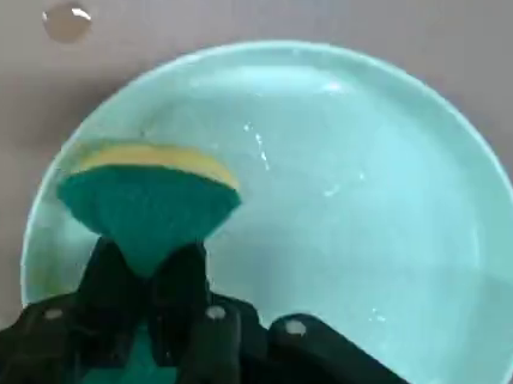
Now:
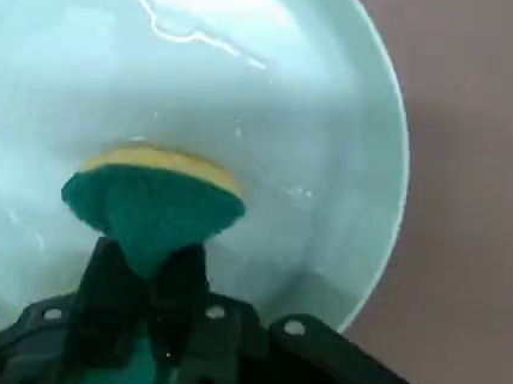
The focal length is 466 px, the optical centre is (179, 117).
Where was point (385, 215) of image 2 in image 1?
[511, 310]
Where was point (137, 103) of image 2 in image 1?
[266, 223]
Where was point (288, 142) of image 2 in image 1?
[408, 246]
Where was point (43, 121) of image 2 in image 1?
hidden
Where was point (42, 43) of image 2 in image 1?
hidden
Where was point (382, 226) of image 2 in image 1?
[510, 320]
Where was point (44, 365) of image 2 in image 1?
on the gripper
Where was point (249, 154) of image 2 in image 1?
[374, 260]
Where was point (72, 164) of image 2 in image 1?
hidden
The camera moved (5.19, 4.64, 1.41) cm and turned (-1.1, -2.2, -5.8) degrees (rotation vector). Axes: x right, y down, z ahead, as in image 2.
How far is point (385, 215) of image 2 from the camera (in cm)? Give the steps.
In image 1: (511, 310)
Lens distortion: small
Without the rotation = (511, 310) rotated by (1.1, 2.2, 5.8) degrees = (514, 339)
Parallax in x = 514 - 385 = 129 px
Pixels from centre = 514 - 179 = 335 px
Depth = (focal length * move right - pixels from centre * move ahead) / parallax = (466 * 5.19 - 335 * 1.41) / 129 = (2418.54 - 472.35) / 129 = 1946.19 / 129 = 15.1 cm
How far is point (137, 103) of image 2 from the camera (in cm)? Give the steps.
In image 1: (266, 223)
Lens distortion: small
Without the rotation = (266, 223) rotated by (1.1, 2.2, 5.8) degrees = (273, 224)
Parallax in x = 273 - 137 = 136 px
Pixels from centre = 273 - 179 = 94 px
Depth = (focal length * move right - pixels from centre * move ahead) / parallax = (466 * 5.19 - 94 * 1.41) / 136 = (2418.54 - 132.54) / 136 = 2286 / 136 = 16.8 cm
